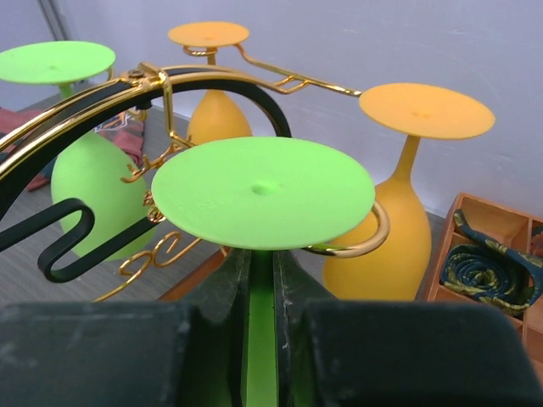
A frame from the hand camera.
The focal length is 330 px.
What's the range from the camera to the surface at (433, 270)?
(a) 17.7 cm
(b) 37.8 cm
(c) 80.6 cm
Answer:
b
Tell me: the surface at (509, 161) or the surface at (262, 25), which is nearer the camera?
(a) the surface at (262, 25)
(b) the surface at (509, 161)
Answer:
b
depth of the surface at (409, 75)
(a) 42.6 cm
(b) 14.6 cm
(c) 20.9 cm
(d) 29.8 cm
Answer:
a
